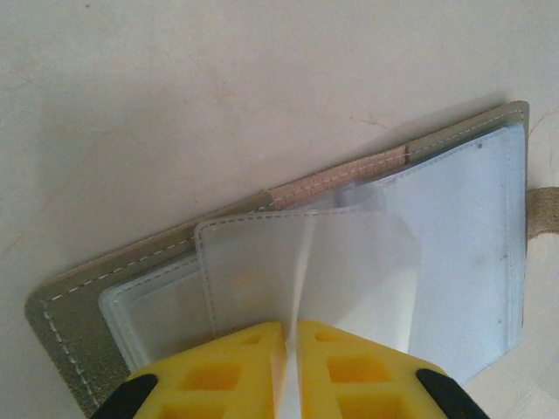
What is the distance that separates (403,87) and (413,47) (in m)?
0.012

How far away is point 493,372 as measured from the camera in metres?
0.161

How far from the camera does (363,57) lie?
9.5 cm

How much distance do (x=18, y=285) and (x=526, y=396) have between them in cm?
23.2

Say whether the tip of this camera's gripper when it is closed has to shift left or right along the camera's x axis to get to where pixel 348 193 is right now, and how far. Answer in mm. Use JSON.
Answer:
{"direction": "right", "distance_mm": 19}

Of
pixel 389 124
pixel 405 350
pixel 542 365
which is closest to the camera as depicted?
pixel 389 124

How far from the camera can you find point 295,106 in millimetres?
90

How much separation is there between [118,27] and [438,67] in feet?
0.302

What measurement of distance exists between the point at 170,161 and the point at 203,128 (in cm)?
1.1

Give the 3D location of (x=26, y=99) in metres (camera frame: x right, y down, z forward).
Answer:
(-0.049, -0.021, 0.066)

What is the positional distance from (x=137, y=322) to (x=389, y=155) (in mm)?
83

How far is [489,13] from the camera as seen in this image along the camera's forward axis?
11.2 centimetres

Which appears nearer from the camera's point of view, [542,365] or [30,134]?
[30,134]

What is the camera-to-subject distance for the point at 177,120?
78 mm

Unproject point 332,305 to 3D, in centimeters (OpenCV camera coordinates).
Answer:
(1.6, 2.9, 10.3)

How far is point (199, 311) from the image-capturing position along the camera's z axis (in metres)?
0.087

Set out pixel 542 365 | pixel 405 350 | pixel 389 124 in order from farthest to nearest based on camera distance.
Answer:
pixel 542 365 > pixel 405 350 > pixel 389 124

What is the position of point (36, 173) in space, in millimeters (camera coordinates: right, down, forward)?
(-49, -7, 69)

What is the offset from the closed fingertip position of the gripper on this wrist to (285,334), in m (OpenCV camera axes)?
(0.000, 0.001, 0.005)

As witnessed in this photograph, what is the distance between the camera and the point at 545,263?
6.36 inches

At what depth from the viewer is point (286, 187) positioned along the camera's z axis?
93mm

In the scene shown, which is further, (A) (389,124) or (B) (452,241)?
(B) (452,241)

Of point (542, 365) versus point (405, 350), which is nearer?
point (405, 350)

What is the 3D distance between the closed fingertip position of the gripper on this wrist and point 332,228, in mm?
33

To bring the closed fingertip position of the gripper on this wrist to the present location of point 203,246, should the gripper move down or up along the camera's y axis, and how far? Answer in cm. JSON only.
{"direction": "up", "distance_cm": 2.6}

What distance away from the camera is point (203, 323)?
8.9 centimetres
